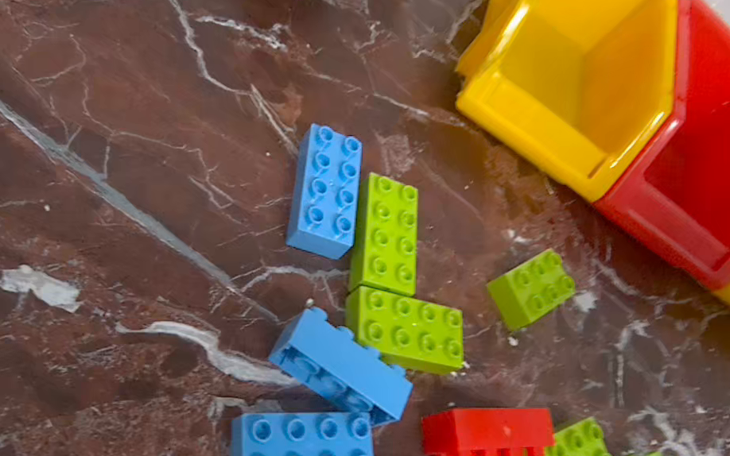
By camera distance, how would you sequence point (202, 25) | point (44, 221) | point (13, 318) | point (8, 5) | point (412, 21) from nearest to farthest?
point (13, 318) → point (44, 221) → point (8, 5) → point (202, 25) → point (412, 21)

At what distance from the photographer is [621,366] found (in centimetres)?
37.6

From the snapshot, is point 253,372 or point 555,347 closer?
point 253,372

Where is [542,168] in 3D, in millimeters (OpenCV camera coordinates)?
(122, -36, 390)

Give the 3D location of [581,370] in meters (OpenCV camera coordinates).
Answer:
(0.142, 0.090, 0.357)

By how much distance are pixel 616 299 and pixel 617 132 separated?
0.361 feet

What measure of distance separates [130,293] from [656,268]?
1.272ft

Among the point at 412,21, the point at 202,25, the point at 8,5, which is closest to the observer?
the point at 8,5

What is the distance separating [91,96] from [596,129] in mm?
340

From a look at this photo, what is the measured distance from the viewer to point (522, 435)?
0.277 m

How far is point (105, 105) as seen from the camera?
0.902 feet

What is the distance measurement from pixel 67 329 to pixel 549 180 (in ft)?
1.097

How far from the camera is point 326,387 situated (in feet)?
0.868

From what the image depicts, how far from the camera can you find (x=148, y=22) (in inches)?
12.07

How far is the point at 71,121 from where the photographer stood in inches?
10.34

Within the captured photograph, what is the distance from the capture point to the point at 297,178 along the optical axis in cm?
30.3

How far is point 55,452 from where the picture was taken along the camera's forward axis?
0.201 m

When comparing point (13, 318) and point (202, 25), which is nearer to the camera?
point (13, 318)

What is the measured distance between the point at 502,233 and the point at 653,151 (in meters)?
0.107

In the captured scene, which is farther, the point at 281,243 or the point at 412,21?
the point at 412,21

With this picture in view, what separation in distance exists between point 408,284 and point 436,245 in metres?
0.054

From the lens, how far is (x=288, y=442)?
0.751ft

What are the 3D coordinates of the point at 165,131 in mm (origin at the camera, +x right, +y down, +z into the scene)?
(-106, -46, 284)
